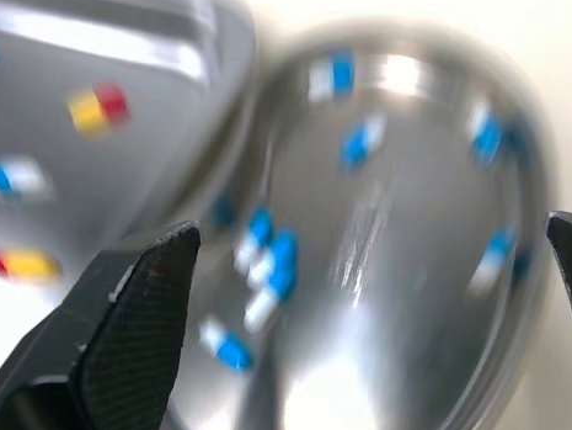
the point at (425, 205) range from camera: 0.18 m
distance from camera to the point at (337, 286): 0.16 m
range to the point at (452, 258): 0.16 m
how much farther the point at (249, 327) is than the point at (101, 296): 0.09 m
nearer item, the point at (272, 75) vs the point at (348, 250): the point at (348, 250)
